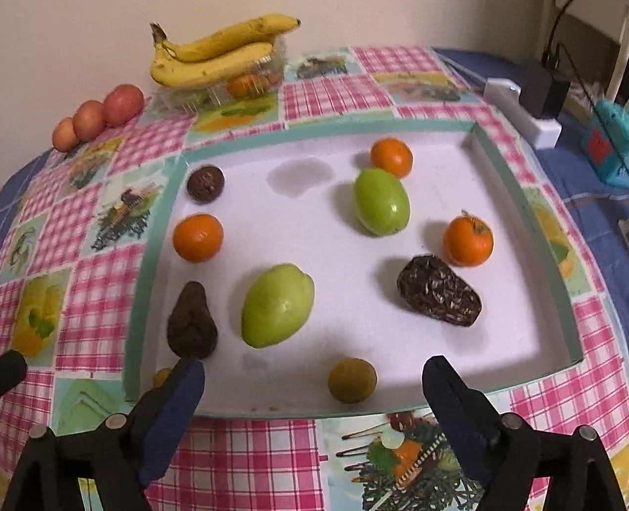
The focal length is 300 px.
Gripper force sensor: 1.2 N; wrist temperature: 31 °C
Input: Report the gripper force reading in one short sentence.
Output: The gripper force reading is 1.2 N.
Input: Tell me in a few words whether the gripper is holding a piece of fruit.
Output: No, it's empty.
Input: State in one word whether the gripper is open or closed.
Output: Open
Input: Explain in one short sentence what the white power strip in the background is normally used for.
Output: It is used to supply electricity to plugged-in devices.
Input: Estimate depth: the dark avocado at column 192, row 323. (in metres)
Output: 0.172 meters
